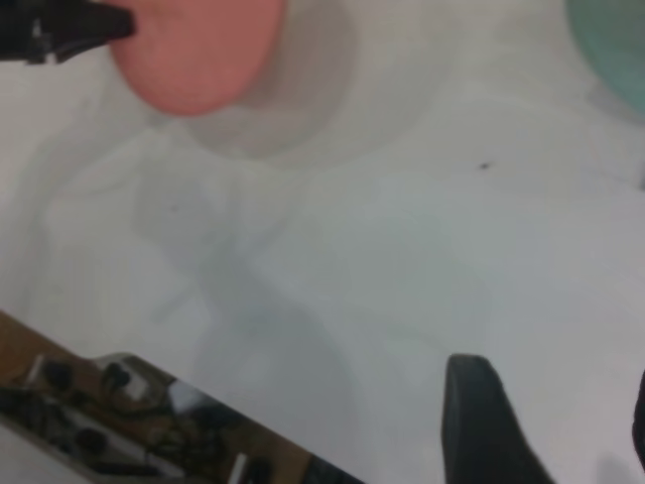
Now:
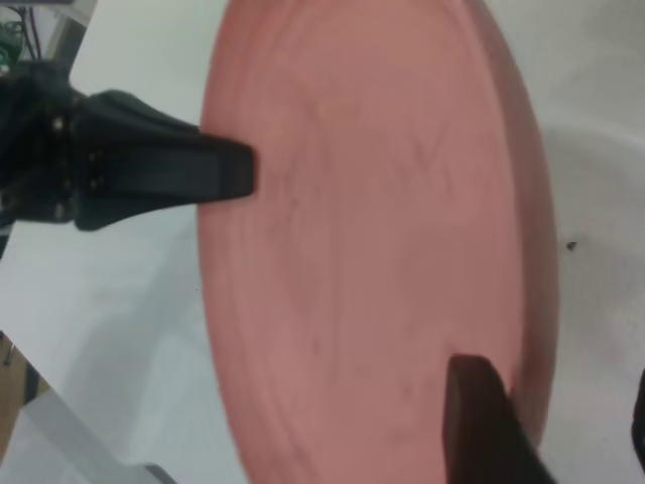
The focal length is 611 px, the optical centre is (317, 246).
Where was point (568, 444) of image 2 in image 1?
[474, 301]
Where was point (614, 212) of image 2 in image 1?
[503, 160]
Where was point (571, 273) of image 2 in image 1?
[476, 198]
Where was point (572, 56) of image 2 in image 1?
[478, 65]
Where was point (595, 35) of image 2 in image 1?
[492, 53]
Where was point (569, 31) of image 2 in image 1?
[476, 49]
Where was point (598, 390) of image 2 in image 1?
[493, 267]
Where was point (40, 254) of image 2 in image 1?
out of view
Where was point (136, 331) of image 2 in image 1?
[100, 262]
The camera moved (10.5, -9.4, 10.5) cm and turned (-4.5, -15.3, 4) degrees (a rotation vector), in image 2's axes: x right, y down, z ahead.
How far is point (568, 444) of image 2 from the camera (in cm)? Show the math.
Match in image 1: (474, 301)
Lens distortion: small
Corrected for the turn = (474, 301) rotated by (4.5, 15.3, -4) degrees = (667, 238)
Disparity in y = 238 − 444 = -206 px
Pixels from centre = 238 − 246 = -8 px
Depth = (focal length × move down − pixels from centre × move ahead) ÷ disparity = (611 × (-9.4) − (-8) × 10.5) ÷ (-206) = (-5743.4 − (-84)) ÷ (-206) = -5659.4 ÷ (-206) = 27.5 cm
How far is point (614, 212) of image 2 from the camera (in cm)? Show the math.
Match in image 1: (503, 160)
Lens distortion: small
Corrected for the turn = (503, 160) rotated by (4.5, 15.3, -4) degrees = (698, 74)
Disparity in y = 74 − 212 = -138 px
Pixels from centre = 74 − 246 = -172 px
Depth = (focal length × move down − pixels from centre × move ahead) ÷ disparity = (611 × (-9.4) − (-172) × 10.5) ÷ (-138) = (-5743.4 − (-1806)) ÷ (-138) = -3937.4 ÷ (-138) = 28.5 cm
